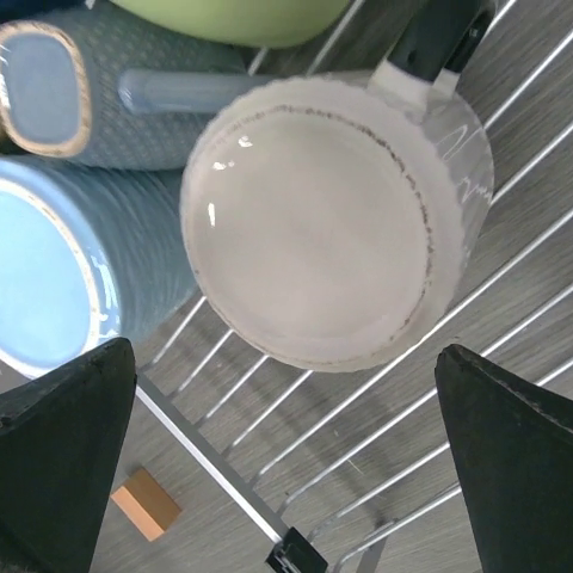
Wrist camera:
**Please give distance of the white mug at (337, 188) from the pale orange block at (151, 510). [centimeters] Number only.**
36

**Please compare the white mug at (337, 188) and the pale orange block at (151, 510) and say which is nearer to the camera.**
white mug

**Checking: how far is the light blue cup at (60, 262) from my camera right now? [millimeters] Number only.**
202

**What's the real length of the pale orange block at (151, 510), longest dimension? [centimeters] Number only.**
5

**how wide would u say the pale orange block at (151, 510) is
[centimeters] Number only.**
3

